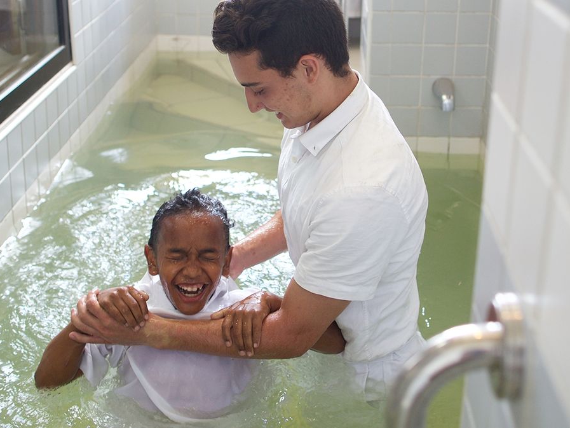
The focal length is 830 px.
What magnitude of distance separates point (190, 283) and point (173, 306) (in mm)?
115

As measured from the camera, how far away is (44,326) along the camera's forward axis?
292cm

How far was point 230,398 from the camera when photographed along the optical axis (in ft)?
7.09

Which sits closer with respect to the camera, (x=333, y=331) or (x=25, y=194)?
(x=333, y=331)

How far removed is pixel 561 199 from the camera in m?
0.73

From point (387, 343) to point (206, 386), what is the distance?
0.48 meters

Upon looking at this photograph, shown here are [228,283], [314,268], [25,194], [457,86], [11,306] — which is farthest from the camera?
[457,86]

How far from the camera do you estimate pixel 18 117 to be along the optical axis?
3740 millimetres

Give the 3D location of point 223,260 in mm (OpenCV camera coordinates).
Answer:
(-158, 119, 2132)

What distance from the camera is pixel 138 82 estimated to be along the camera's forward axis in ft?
21.0

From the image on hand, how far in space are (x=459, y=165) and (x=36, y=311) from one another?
8.49 ft

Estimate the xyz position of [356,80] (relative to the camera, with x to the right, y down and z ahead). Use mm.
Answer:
(181, -338, 2108)

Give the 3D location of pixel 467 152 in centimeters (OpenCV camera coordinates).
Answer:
(104, -35, 475)

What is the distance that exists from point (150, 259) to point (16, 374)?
766 millimetres

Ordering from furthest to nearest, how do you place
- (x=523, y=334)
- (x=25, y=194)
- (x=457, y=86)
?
1. (x=457, y=86)
2. (x=25, y=194)
3. (x=523, y=334)

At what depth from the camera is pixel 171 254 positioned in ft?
6.76

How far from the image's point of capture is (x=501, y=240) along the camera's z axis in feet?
3.14

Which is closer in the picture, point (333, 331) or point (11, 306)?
point (333, 331)

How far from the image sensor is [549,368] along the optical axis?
0.75 metres

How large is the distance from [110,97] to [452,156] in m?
2.36

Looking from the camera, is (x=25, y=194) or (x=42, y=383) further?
(x=25, y=194)

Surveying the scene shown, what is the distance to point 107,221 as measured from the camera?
3.81m

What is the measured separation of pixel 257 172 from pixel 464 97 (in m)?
1.23
